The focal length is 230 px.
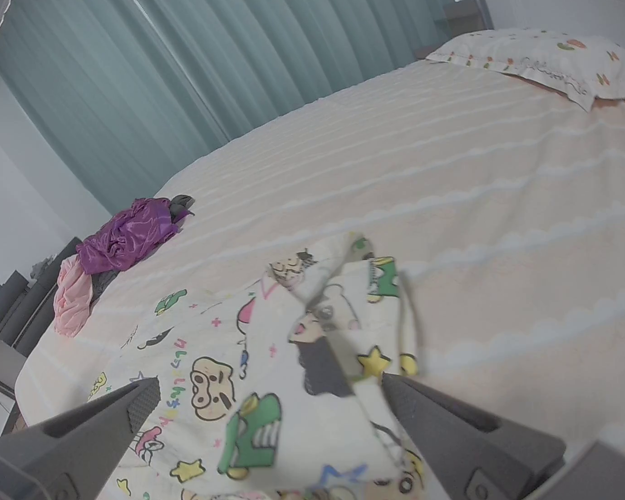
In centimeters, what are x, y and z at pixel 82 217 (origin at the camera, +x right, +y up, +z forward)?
(-223.4, 37.1, 162.8)

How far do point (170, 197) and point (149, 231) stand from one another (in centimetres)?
49.9

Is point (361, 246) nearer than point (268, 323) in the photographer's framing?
No

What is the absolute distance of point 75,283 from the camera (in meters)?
0.394

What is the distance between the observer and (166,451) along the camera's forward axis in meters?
0.098

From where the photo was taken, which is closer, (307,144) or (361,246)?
(361,246)

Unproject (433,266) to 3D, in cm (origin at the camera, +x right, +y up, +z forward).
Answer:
(9.8, -1.2, 18.4)

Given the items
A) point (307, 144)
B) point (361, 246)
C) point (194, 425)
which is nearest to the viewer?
point (194, 425)

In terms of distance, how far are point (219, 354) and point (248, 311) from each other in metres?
0.039

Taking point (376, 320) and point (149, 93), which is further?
point (149, 93)

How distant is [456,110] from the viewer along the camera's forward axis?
37.4 cm

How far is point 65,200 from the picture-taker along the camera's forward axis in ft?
4.784

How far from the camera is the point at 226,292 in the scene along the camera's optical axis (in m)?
0.257

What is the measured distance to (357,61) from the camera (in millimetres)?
1151

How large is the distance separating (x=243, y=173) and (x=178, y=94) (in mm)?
1239

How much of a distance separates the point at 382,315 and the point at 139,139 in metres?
2.053

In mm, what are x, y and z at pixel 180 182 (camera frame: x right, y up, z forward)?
(-617, 332, 987)

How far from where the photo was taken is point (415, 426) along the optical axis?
6.9 centimetres

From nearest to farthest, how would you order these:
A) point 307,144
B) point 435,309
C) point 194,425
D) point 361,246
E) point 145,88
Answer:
point 194,425 < point 435,309 < point 361,246 < point 307,144 < point 145,88

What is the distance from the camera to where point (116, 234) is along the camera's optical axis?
44.8cm

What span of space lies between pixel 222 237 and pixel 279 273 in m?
0.229

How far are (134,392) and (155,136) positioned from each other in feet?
6.389

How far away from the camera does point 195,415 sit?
0.405 ft
